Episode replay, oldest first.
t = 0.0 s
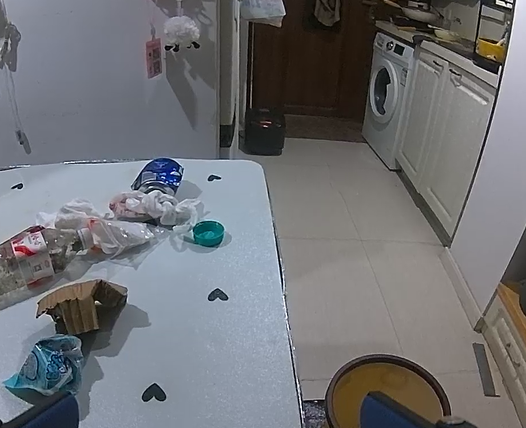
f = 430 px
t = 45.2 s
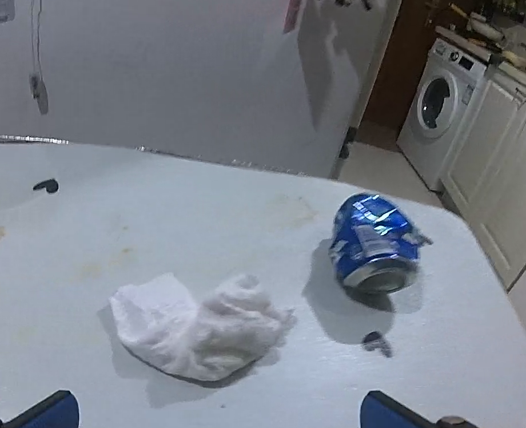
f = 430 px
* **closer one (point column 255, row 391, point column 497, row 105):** point column 255, row 391
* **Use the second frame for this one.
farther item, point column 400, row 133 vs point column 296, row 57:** point column 400, row 133
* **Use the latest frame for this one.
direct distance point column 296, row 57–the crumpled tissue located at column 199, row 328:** 58.7 cm
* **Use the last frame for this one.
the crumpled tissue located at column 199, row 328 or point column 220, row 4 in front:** the crumpled tissue located at column 199, row 328
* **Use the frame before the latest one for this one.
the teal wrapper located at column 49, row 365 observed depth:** 38.8 cm
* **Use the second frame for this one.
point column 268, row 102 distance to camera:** 76.9 cm
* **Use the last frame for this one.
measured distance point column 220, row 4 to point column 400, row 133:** 238.7 cm
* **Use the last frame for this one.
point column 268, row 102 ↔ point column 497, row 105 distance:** 163.2 cm
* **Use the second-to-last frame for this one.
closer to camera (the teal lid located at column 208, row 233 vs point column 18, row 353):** point column 18, row 353
